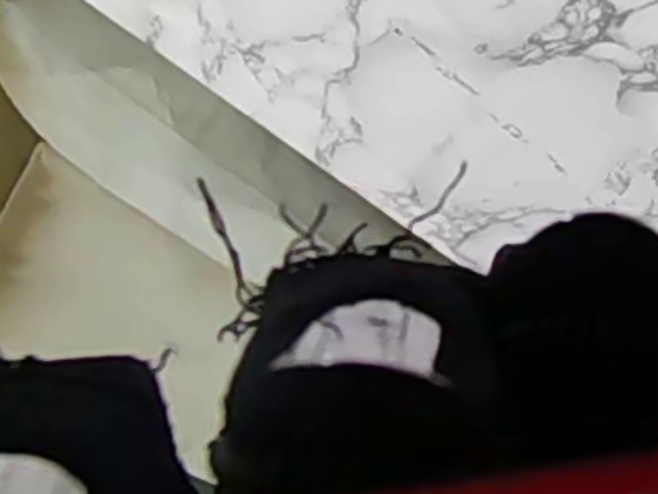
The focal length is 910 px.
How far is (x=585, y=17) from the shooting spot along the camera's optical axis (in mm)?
339

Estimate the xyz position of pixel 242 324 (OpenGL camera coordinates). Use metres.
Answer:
(-0.059, -0.057, -0.701)

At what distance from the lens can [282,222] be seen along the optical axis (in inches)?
27.71

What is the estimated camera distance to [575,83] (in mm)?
379

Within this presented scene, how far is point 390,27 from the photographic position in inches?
15.38

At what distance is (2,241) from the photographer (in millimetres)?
589

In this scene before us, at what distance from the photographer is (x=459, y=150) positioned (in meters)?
0.466

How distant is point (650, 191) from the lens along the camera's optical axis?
17.18 inches

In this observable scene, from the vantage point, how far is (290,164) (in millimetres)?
705

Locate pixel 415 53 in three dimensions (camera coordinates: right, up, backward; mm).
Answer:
(40, 86, -402)

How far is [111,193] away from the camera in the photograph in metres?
0.631
